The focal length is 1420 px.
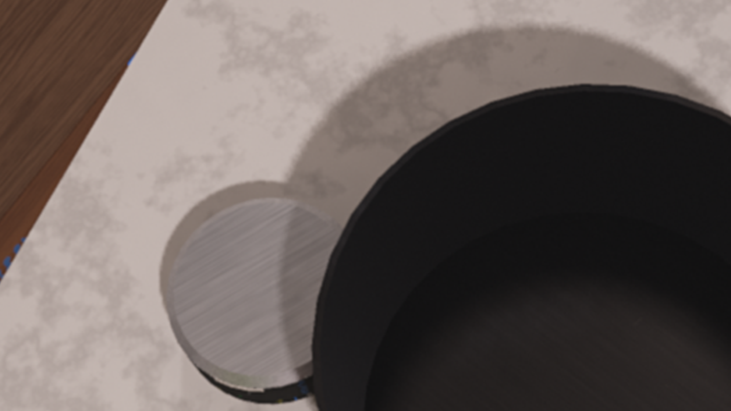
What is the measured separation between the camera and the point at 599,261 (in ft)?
2.026

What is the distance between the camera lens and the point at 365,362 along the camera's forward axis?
59.5cm

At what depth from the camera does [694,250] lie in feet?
2.017

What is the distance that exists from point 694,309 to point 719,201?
5.7 centimetres

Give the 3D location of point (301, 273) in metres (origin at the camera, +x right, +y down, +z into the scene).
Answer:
(-0.027, 0.029, 0.597)

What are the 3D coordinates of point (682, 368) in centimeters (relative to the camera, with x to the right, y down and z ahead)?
(13.4, 6.9, 59.5)

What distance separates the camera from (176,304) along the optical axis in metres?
0.598

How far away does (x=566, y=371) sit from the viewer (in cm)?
60.0

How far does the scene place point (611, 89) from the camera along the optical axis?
526 millimetres

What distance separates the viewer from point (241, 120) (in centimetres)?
66.8

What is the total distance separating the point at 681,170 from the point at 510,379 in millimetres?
115

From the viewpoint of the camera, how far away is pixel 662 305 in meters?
0.607
